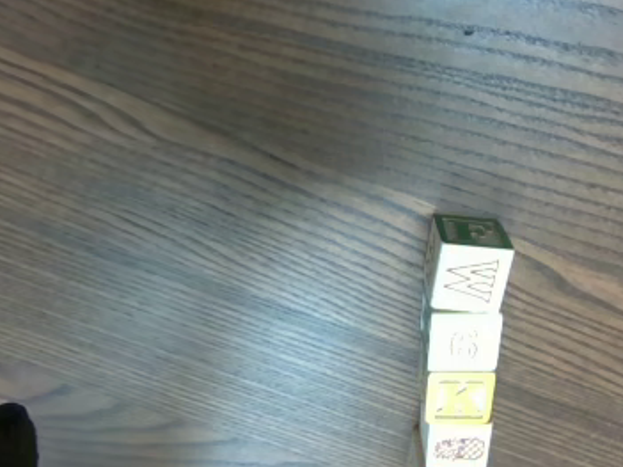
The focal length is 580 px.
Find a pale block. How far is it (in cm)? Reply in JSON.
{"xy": [471, 253], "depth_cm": 23.0}
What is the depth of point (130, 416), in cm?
31.1
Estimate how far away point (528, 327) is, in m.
0.280
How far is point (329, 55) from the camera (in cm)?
22.8
